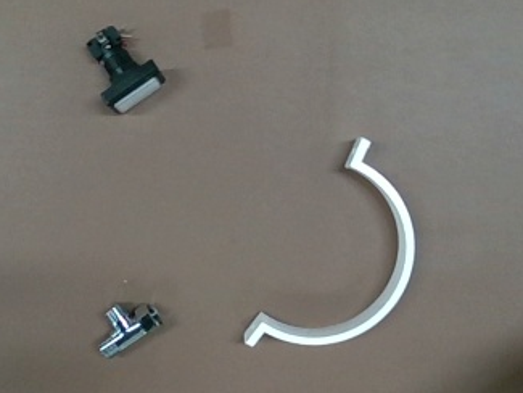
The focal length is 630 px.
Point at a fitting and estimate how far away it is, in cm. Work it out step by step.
Location: (129, 329)
Opposite edges: (113, 307), (136, 342)
Apparent size = √((136 − 113)² + (342 − 307)²) = 42 px
Physical size ≈ 3.6 cm
Distance = focal length × physical size / apparent size = 630 × 3.6 / 42 = 54.0 cm
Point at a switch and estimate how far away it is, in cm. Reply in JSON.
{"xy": [126, 78], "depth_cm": 48.9}
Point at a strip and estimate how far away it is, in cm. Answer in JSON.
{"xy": [404, 250], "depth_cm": 50.9}
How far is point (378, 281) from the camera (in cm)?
52.9
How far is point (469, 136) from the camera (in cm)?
50.7
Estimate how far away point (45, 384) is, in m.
0.562
